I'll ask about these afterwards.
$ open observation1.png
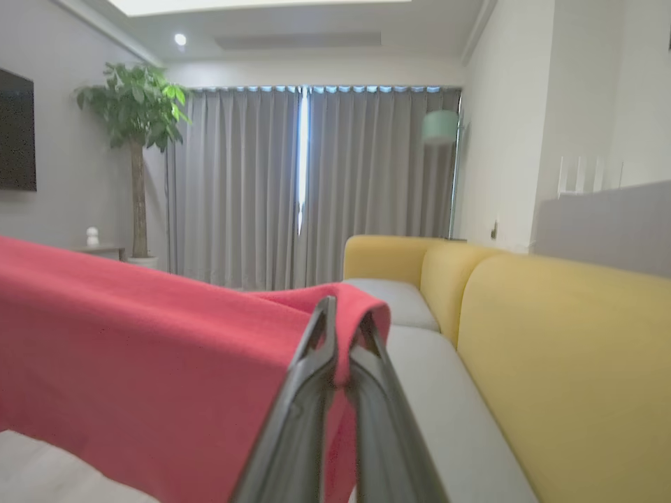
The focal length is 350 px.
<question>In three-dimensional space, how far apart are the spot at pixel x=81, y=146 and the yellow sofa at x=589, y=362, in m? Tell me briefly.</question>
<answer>Approximately 3.39m.</answer>
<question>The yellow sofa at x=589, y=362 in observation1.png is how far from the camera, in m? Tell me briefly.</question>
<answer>Maybe 0.49m.</answer>
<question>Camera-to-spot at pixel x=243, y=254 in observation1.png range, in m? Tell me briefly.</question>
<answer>I'd say 3.66m.</answer>
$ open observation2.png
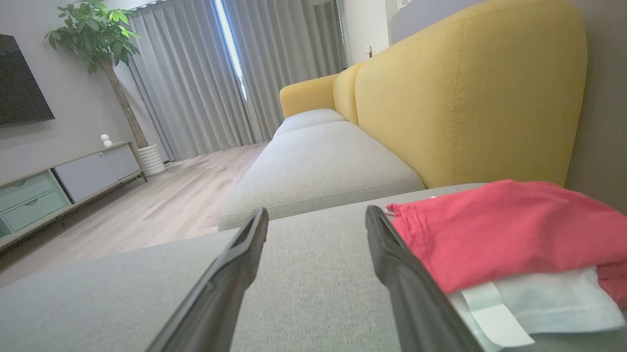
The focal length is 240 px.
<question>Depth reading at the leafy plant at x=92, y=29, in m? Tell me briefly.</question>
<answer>It's roughly 2.29m from the lens.</answer>
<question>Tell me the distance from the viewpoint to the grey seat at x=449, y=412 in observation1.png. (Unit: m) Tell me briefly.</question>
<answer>Roughly 0.71m.</answer>
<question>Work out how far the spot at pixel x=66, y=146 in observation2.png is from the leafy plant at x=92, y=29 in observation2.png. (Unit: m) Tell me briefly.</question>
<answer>I'd say 1.22m.</answer>
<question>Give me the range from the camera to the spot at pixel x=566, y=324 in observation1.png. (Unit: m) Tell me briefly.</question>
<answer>About 0.58m from the camera.</answer>
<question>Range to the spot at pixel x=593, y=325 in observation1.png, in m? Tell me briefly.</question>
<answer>0.51m or so.</answer>
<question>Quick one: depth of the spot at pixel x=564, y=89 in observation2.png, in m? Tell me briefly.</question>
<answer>0.45m or so.</answer>
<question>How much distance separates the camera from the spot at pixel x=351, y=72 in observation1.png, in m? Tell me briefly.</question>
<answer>It's roughly 3.37m from the lens.</answer>
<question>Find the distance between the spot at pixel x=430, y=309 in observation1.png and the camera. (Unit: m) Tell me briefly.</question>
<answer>Maybe 1.82m.</answer>
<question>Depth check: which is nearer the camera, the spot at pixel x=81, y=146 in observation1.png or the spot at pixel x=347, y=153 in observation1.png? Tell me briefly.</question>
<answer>The spot at pixel x=81, y=146 in observation1.png is in front.</answer>
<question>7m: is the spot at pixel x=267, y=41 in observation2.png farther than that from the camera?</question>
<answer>no</answer>
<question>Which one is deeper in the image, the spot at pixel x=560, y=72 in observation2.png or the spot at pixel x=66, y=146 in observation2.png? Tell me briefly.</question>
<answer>The spot at pixel x=66, y=146 in observation2.png is further.</answer>
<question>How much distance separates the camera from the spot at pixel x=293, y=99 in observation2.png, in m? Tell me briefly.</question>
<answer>Its depth is about 2.70m.</answer>
